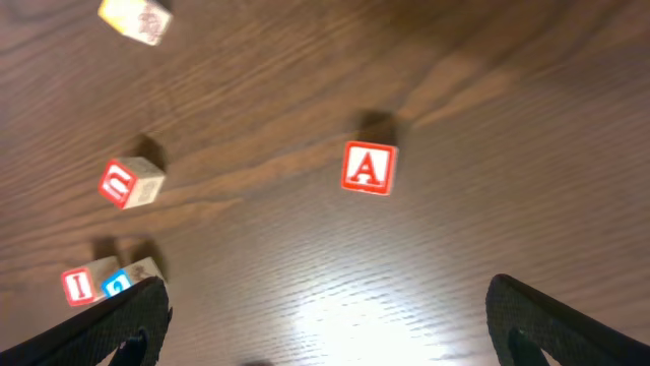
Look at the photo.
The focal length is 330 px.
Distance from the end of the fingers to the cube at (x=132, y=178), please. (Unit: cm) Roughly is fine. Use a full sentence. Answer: The distance separating the cube at (x=132, y=178) from the fingertips is 21 cm.
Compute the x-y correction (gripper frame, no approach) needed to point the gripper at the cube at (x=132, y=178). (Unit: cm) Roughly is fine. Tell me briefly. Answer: Shift 15 cm left and 3 cm down.
